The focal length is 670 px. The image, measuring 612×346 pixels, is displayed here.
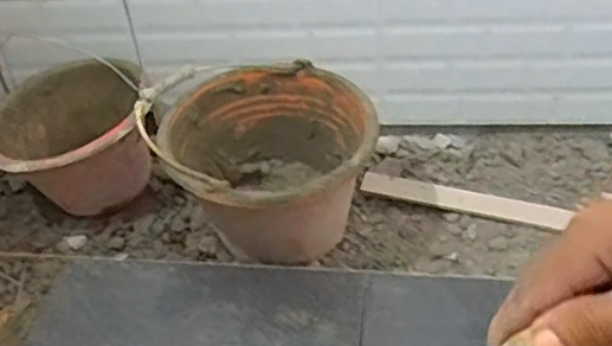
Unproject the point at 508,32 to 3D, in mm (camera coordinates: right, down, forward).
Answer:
(320, -222, 1053)

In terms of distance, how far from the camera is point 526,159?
1141mm

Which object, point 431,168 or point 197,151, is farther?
point 431,168

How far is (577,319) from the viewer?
0.295m

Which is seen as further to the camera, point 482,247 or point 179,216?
point 179,216

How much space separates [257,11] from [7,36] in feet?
1.428

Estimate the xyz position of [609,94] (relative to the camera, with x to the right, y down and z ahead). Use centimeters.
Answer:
(50.7, -13.2, 111.3)

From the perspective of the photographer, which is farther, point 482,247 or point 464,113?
point 464,113

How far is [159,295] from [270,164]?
304 mm

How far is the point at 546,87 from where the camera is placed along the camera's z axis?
1.116 m

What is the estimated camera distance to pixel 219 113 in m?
1.011

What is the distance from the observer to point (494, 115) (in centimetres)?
116.1

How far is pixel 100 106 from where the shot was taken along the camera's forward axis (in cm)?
115.3

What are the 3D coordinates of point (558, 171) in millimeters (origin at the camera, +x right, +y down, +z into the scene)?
(414, -3, 1096)

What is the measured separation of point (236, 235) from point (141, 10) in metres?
0.433

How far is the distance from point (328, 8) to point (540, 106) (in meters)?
0.402

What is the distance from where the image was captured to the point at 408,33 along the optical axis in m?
1.076

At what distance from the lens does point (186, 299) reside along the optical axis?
33.09 inches

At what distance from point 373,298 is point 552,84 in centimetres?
53.4

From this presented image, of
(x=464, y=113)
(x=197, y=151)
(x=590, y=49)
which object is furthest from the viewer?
(x=464, y=113)

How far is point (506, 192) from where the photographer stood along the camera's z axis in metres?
1.045

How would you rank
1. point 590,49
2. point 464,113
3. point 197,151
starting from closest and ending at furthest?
point 197,151 < point 590,49 < point 464,113

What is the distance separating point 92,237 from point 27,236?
107 mm
